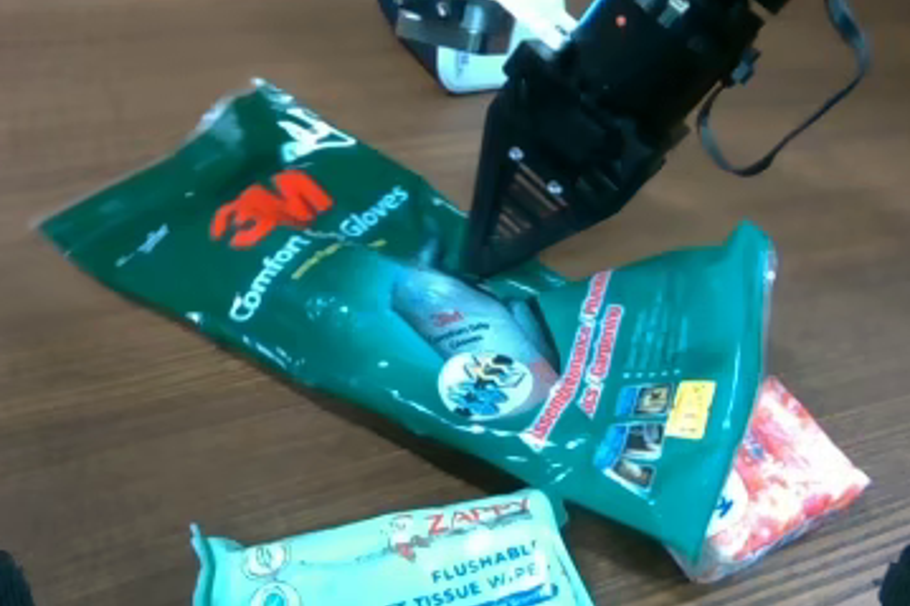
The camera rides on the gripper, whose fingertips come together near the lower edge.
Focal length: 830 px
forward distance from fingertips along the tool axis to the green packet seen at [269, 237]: 26.1 cm
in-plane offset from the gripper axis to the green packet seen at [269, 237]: left 8.2 cm; down 5.8 cm
